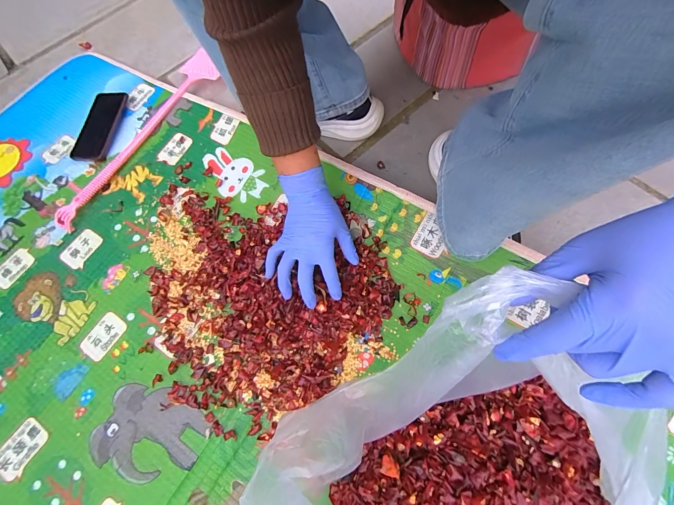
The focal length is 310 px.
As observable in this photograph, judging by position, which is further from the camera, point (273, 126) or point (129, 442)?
point (129, 442)

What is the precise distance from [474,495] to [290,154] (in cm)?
42.8

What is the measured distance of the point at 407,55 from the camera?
653mm

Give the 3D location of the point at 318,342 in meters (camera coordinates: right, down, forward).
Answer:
(-0.027, 0.131, 0.451)

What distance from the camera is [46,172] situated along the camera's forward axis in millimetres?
621

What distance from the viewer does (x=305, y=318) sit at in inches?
17.87

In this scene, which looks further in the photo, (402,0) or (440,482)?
(402,0)

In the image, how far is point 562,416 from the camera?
0.339 metres

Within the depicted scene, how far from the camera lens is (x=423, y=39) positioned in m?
0.572

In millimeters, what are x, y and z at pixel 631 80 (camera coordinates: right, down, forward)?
(167, -98, 176)

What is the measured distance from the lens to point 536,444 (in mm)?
335

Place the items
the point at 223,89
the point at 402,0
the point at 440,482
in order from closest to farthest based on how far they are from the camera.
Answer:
the point at 440,482 → the point at 402,0 → the point at 223,89

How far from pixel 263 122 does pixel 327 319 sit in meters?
0.277

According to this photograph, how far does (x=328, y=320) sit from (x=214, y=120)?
1.477 ft

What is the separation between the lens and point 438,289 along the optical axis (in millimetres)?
467

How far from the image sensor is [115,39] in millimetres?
785

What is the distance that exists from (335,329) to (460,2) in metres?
0.520

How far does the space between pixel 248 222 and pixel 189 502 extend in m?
0.399

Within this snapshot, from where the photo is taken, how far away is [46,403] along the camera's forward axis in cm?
45.4

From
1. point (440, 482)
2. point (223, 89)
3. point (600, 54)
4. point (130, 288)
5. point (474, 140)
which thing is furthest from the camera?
point (223, 89)

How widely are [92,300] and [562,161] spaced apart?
0.656 meters

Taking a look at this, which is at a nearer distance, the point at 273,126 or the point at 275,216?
the point at 273,126

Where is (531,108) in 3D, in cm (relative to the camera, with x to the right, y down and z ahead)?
(16.2, -12.0, 25.8)
